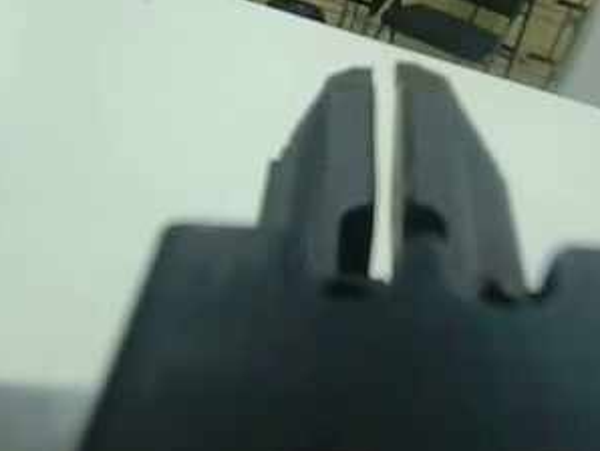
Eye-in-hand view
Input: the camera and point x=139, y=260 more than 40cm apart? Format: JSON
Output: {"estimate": false}
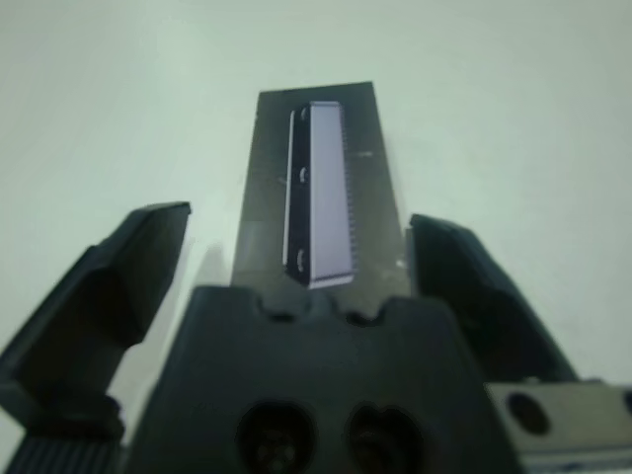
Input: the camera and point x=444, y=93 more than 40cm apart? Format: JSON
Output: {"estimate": false}
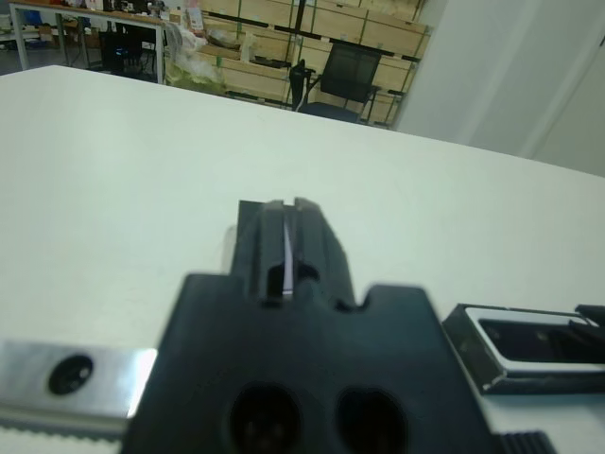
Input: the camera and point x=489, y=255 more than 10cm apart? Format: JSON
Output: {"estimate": true}
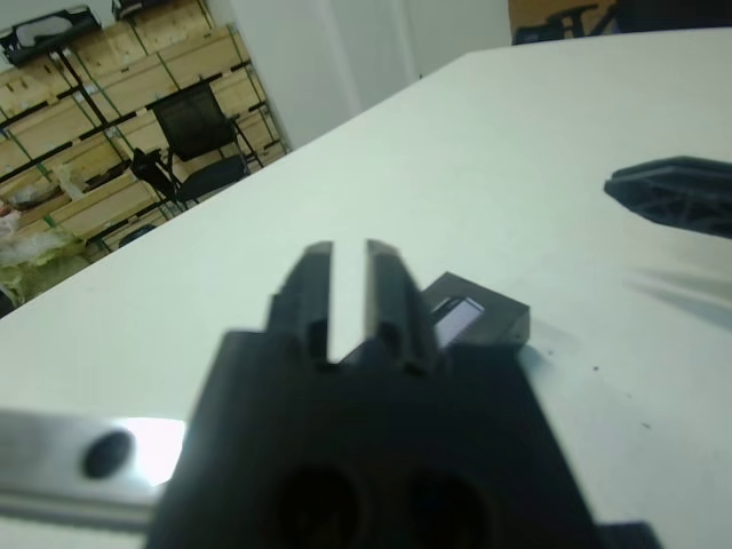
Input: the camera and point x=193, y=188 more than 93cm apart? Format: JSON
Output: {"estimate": true}
